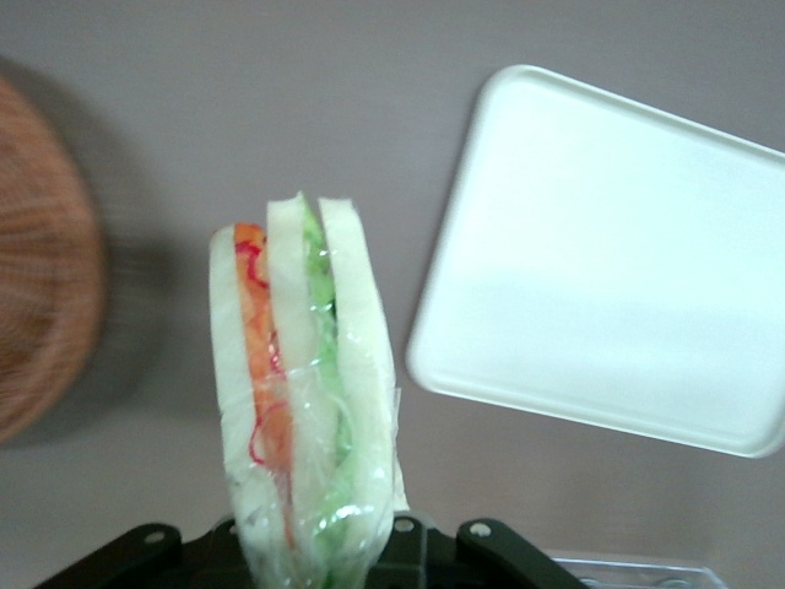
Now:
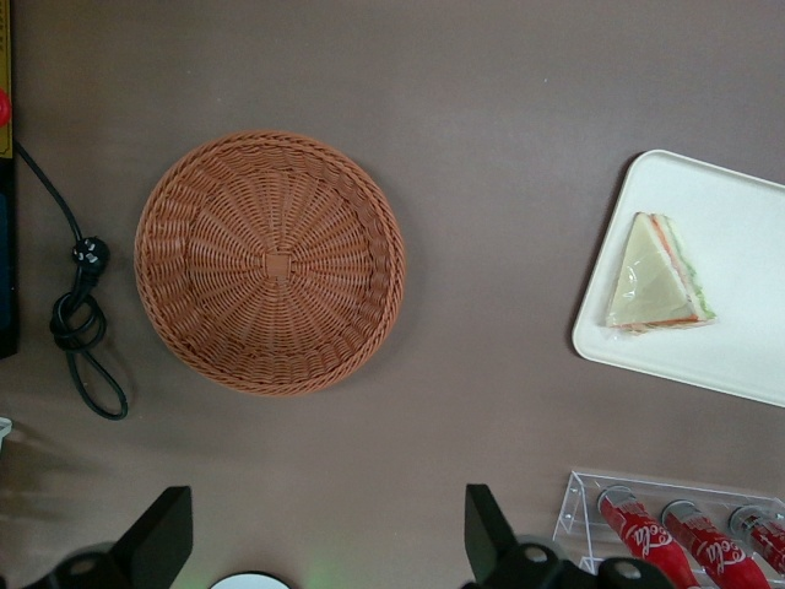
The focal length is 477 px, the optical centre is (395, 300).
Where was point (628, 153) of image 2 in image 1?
[484, 71]
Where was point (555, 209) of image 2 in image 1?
[370, 159]
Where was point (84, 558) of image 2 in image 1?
on the gripper
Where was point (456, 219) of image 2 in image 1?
[212, 172]
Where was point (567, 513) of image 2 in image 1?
out of view
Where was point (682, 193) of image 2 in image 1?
[563, 137]
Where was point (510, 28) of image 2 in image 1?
out of view
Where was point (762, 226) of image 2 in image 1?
[678, 191]
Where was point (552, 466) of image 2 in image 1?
hidden
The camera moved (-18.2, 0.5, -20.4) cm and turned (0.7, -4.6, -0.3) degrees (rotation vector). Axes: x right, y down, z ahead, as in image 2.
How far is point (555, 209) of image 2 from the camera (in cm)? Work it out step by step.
In image 1: (370, 159)
Lens distortion: small
Corrected for the turn = (370, 159) rotated by (-0.7, 4.6, 0.3) degrees = (409, 165)
Disparity in x = 409 - 555 = -146 px
Pixels from centre = 409 - 395 = 14 px
Depth = (focal length * move right - pixels from centre * move ahead) / disparity = (477 * (-18.2) - 14 * (-20.4)) / (-146) = (-8681.4 - (-285.6)) / (-146) = -8395.8 / (-146) = 57.5 cm
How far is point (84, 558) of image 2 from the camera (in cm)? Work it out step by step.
In image 1: it moves with the camera, so can't triangulate
Depth by eye ≈ 9.8 cm
